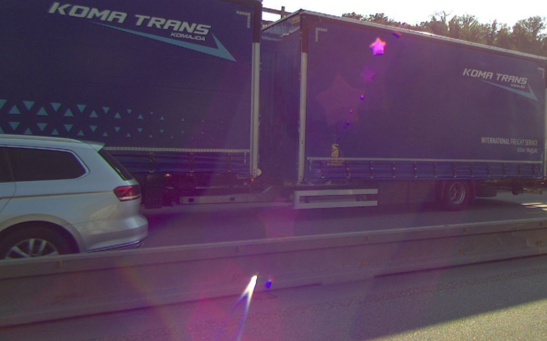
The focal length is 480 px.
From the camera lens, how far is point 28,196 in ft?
15.5

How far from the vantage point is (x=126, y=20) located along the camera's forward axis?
25.8 ft

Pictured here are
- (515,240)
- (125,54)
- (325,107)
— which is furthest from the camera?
(325,107)

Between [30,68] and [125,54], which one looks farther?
[125,54]

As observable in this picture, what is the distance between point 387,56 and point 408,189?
2.88 metres

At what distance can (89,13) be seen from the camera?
7.63 meters

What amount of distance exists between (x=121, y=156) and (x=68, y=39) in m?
3.28

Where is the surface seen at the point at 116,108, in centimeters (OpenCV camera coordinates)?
(-244, -95, 788)

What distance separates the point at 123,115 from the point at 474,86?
8.06 m

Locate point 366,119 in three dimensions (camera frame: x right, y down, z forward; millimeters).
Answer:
(1966, -1032, 9917)

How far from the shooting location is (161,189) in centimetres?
531

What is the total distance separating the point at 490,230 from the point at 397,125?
14.7ft

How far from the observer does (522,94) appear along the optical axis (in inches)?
471

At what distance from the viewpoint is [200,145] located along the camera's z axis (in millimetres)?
8514

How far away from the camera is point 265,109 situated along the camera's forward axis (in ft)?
29.4

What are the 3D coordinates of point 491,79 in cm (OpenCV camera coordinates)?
(552, -222, 1151)

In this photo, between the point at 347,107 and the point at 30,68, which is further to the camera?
the point at 347,107

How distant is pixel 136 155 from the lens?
5293mm

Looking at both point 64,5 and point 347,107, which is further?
point 347,107

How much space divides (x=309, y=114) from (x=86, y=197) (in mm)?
5269

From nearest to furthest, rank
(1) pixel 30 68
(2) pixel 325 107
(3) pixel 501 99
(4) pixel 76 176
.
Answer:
(4) pixel 76 176
(1) pixel 30 68
(2) pixel 325 107
(3) pixel 501 99

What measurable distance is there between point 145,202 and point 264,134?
13.6ft

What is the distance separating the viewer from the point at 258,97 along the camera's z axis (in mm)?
8845
